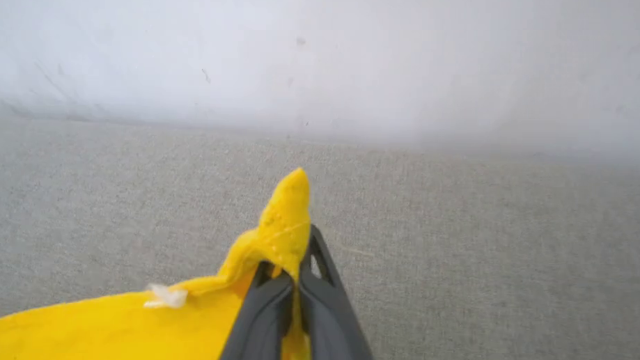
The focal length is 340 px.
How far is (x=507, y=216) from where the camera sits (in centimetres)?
26.8

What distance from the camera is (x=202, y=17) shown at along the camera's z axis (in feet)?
1.17

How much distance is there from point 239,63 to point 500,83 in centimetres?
27.8

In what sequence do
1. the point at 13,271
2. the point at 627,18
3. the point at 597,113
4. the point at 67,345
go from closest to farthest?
the point at 67,345, the point at 13,271, the point at 627,18, the point at 597,113

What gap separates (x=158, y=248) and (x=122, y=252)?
0.03 m

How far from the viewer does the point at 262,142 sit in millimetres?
335

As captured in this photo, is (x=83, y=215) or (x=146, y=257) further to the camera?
(x=83, y=215)

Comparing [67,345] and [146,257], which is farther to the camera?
[146,257]

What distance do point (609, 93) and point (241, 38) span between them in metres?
0.37

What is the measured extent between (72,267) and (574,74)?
18.12 inches

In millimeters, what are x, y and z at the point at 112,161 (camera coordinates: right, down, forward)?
(-202, -18, 322)

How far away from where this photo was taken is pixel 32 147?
0.35 metres

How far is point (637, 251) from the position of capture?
249 mm

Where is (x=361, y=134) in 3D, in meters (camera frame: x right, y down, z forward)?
(0.052, -0.057, 0.445)

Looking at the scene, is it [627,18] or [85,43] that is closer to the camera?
[627,18]

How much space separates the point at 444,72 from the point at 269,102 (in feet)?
0.67

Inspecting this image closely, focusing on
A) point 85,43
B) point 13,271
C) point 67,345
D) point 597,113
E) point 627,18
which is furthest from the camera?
point 85,43

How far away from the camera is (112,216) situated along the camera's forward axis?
10.75 inches

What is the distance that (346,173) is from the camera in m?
0.30

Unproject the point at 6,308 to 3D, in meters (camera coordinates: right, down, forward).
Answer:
(-0.221, 0.091, 0.221)

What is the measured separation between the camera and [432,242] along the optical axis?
252mm

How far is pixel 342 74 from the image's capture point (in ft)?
1.25
